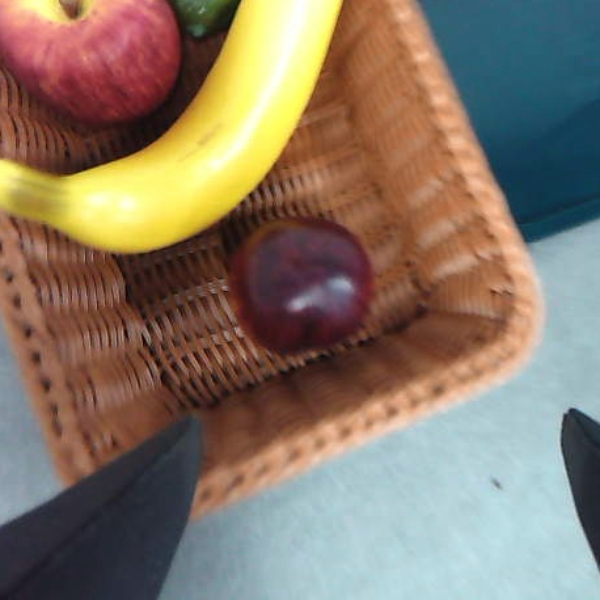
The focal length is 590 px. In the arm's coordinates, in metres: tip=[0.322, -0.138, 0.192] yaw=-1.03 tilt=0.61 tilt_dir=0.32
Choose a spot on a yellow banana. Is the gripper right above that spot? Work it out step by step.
Yellow banana: at (206, 129)
Where the gripper would land: (345, 430)
Offset right in the picture: about -0.059 m
Offset up in the picture: about 0.124 m
Picture right, in the arm's axes = (cos(yaw), sin(yaw)) = (cos(-1.03), sin(-1.03)) = (0.515, -0.857)
Picture up, in the arm's axes = (-sin(yaw), cos(yaw)) = (0.857, 0.515)
Move = offset right * picture right + offset up * picture up = -0.059 * (0.515, -0.857) + 0.124 * (0.857, 0.515) = (0.076, 0.114) m
Goal = tip + move = (0.322, -0.138) + (0.076, 0.114) = (0.398, -0.024) m
Length of the move = sqrt(0.076^2 + 0.114^2) = 0.137 m
Lined up (within 0.02 m)? 0.137 >= 0.02, so no
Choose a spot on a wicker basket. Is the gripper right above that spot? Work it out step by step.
Wicker basket: at (467, 287)
Where the gripper would land: (345, 430)
Offset right in the picture: about 0.056 m
Offset up in the picture: about 0.063 m
Picture right, in the arm's axes = (cos(yaw), sin(yaw)) = (cos(-1.03), sin(-1.03)) = (0.515, -0.857)
Picture up, in the arm's axes = (-sin(yaw), cos(yaw)) = (0.857, 0.515)
Move = offset right * picture right + offset up * picture up = 0.056 * (0.515, -0.857) + 0.063 * (0.857, 0.515) = (0.083, -0.016) m
Goal = tip + move = (0.322, -0.138) + (0.083, -0.016) = (0.405, -0.154) m
Length of the move = sqrt(0.083^2 + (-0.016)^2) = 0.085 m
Lined up (within 0.02 m)? 0.085 >= 0.02, so no
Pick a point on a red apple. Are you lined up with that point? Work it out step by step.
Red apple: at (84, 39)
Where the gripper would land: (345, 430)
Offset right in the picture: about -0.101 m
Offset up in the picture: about 0.144 m
Picture right, in the arm's axes = (cos(yaw), sin(yaw)) = (cos(-1.03), sin(-1.03)) = (0.515, -0.857)
Picture up, in the arm's axes = (-sin(yaw), cos(yaw)) = (0.857, 0.515)
Move = offset right * picture right + offset up * picture up = -0.101 * (0.515, -0.857) + 0.144 * (0.857, 0.515) = (0.071, 0.161) m
Goal = tip + move = (0.322, -0.138) + (0.071, 0.161) = (0.393, 0.023) m
Length of the move = sqrt(0.071^2 + 0.161^2) = 0.176 m
Lined up (within 0.02 m)? 0.176 >= 0.02, so no
